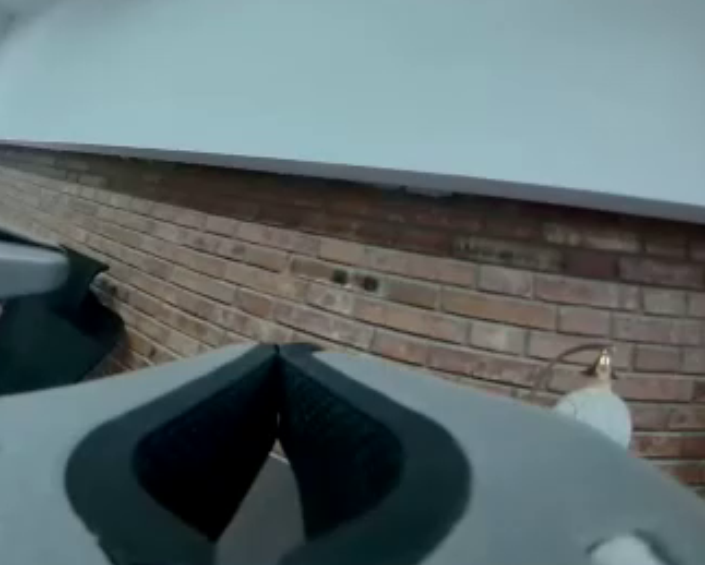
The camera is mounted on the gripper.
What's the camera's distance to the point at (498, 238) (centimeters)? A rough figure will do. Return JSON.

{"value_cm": 73}

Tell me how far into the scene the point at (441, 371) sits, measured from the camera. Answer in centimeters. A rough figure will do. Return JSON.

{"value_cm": 73}

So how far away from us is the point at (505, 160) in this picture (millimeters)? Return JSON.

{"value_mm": 606}

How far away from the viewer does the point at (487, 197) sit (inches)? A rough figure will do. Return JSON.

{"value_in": 29}

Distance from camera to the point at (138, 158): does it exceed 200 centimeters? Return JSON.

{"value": false}

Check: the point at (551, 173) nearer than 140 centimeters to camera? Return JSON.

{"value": true}

